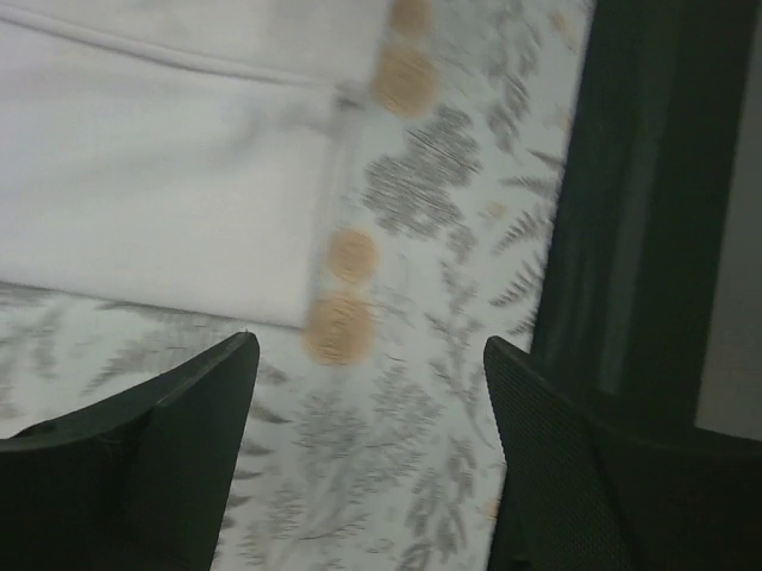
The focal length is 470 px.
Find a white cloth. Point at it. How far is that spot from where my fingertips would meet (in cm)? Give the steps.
Where the fingertips would meet: pixel (367, 346), depth: about 14.9 cm
White cloth: pixel (162, 184), depth: about 23.9 cm
Ahead = object depth - fingertip depth = 23.9 - 14.9 = 9.0 cm
Right of the fingertips: about -10.6 cm
Down from the fingertips: about -7.2 cm
Straight-line distance = sqrt(ahead^2 + right^2 + down^2) = sqrt(9.0^2 + (-10.6)^2 + (-7.2)^2) = 15.7 cm
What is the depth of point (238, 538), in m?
0.24
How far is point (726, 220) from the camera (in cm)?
30.8
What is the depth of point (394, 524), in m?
0.26
